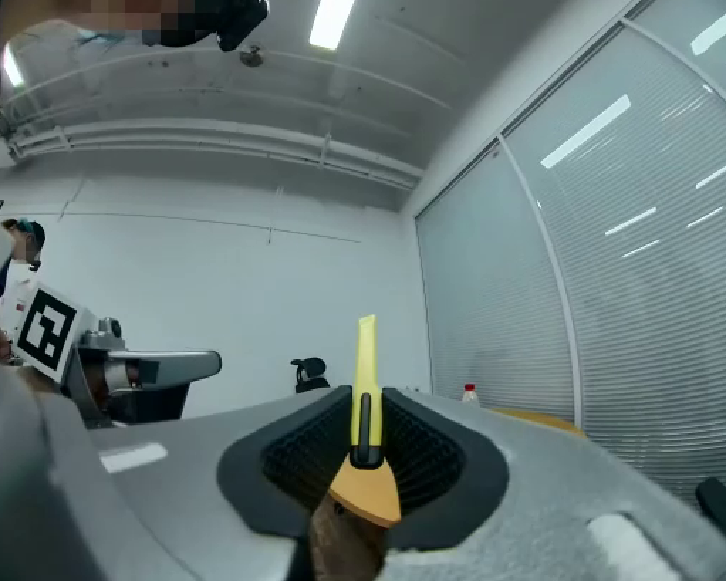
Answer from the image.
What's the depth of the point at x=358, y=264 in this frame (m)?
1.908 m.
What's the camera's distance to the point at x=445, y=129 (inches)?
60.1 in.
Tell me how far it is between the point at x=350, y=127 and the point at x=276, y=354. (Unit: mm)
2332 mm.
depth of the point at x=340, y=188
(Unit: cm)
209.3 cm.
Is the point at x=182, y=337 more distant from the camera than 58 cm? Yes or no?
Yes.
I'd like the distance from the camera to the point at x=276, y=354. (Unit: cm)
147.7 cm.
